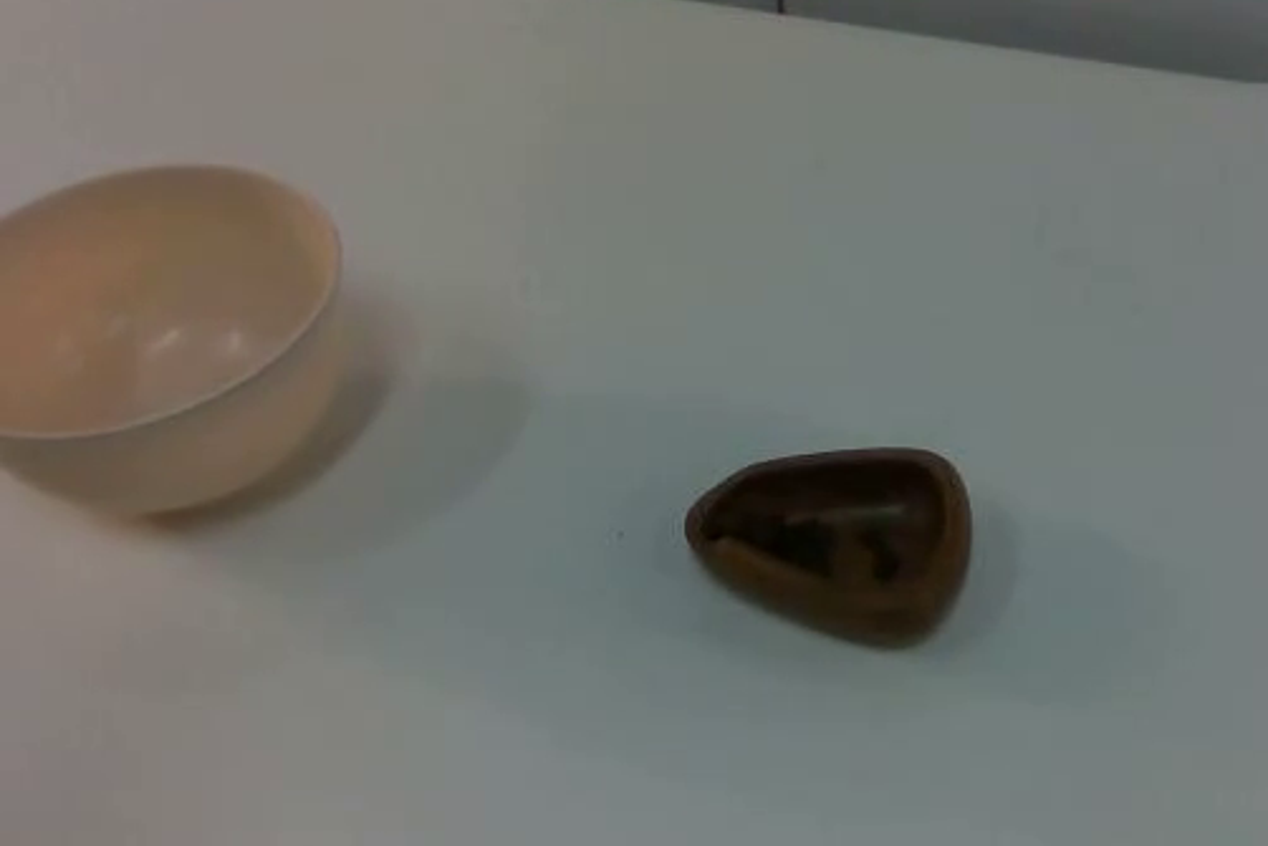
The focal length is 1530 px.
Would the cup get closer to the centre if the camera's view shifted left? No
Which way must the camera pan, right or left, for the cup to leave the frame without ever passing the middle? Left
